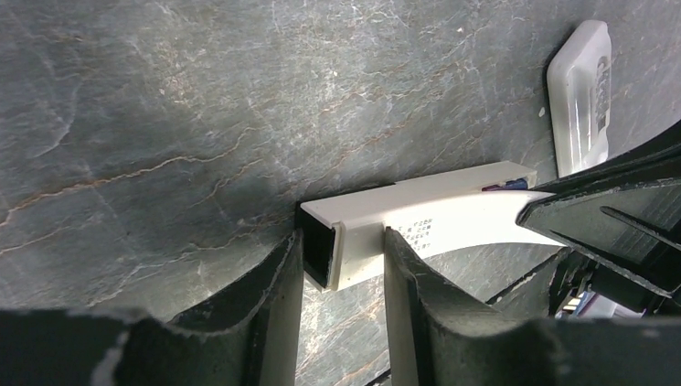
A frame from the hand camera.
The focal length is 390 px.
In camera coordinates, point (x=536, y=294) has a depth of 378 mm.
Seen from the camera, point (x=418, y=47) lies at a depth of 158 mm.
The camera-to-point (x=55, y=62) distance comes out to 89 mm.
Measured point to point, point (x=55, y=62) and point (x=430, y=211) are 130 mm apart.
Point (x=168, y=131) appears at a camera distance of 110 mm.
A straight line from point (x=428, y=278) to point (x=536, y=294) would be 337 mm long.
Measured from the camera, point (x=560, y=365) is 33 mm away.
